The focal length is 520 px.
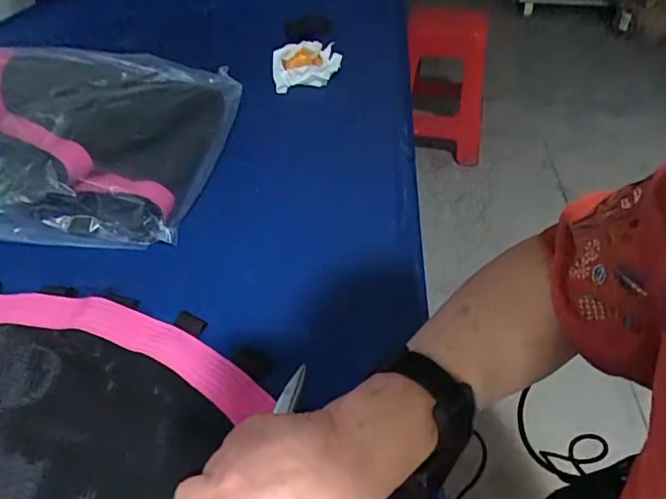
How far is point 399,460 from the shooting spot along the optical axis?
0.300 m

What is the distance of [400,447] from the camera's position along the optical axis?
0.300 metres

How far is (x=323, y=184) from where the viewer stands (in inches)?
36.25

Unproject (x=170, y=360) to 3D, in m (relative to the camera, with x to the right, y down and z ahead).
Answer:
(-0.148, 0.101, 0.472)

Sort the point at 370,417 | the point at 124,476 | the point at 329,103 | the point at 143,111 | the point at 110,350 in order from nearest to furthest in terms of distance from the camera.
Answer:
the point at 370,417 < the point at 124,476 < the point at 110,350 < the point at 143,111 < the point at 329,103

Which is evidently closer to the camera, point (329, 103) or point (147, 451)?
point (147, 451)

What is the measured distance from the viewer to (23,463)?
388mm

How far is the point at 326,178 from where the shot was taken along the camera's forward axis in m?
0.920

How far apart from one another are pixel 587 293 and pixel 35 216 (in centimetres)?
56.4

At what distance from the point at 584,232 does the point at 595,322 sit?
6.0 cm

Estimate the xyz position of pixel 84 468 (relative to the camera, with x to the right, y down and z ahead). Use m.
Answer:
(-0.187, 0.165, 0.387)

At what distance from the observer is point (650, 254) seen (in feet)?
0.980

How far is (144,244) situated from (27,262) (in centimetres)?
14.4

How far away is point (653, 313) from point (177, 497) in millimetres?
308

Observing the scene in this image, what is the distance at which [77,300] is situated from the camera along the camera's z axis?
0.517 metres

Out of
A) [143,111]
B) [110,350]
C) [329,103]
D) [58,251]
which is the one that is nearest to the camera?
[110,350]

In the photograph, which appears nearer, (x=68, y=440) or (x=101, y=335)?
(x=68, y=440)

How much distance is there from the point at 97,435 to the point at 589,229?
398mm

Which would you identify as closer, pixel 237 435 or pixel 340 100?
pixel 237 435

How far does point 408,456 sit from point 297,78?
30.18 inches

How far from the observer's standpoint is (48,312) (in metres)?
0.510

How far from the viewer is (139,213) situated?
0.578 meters

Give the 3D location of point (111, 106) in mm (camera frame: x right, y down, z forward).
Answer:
(-287, -185, 666)
